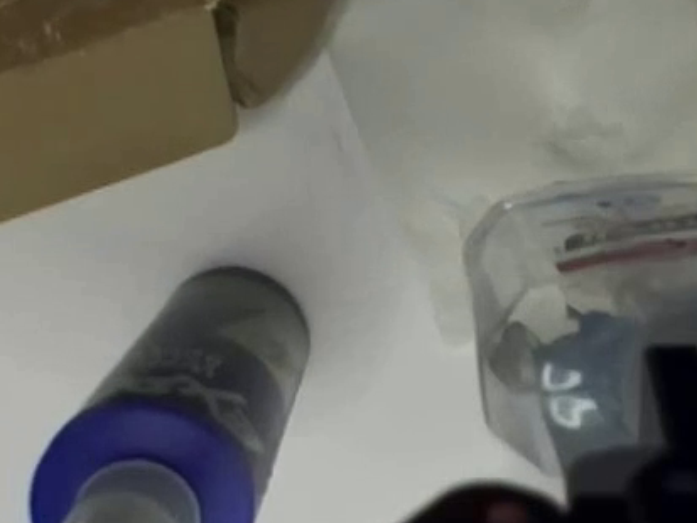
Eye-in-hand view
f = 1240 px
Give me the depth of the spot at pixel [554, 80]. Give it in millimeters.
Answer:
400 mm
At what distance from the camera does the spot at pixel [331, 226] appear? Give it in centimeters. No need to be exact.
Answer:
42 cm
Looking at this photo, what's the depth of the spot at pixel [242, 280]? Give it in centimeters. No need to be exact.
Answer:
41 cm
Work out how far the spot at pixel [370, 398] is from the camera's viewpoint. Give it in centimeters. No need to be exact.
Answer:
43 cm
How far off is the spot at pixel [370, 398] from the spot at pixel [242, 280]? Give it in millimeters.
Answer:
62 mm
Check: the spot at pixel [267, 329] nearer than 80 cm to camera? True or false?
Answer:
True
